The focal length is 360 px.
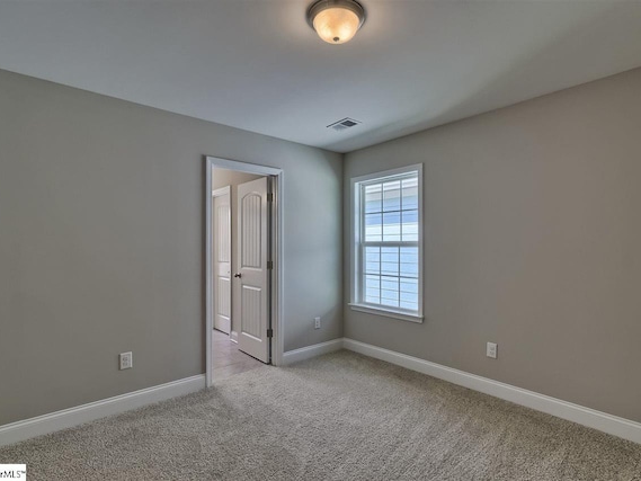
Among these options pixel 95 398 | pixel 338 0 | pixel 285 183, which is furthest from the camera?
pixel 285 183

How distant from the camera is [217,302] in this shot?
18.1 feet

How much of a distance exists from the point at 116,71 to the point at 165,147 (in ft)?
2.44

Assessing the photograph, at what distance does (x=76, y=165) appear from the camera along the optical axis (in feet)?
8.73

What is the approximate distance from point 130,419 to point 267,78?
8.62 feet

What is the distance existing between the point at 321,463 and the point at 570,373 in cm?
188

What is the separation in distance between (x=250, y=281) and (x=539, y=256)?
115 inches

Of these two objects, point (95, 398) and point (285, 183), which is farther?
point (285, 183)

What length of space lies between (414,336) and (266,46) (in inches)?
113

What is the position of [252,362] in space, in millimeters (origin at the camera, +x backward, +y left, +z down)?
(-3965, 735, 1333)

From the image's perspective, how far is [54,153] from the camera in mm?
2577

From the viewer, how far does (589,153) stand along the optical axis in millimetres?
2432

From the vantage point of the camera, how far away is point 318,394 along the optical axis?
3.06 meters

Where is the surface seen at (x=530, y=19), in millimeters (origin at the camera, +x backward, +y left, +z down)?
(-1764, -1056, -1111)

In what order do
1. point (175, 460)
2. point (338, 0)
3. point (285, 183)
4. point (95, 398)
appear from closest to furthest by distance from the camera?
point (338, 0)
point (175, 460)
point (95, 398)
point (285, 183)

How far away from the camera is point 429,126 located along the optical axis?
3388mm

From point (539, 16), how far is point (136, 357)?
3.47 metres

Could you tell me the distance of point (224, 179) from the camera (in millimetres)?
4963

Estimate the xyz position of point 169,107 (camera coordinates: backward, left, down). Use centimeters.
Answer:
(-299, 123, -109)

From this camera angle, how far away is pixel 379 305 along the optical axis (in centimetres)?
402

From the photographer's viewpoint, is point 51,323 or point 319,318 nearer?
point 51,323

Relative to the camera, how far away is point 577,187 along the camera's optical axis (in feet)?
8.16
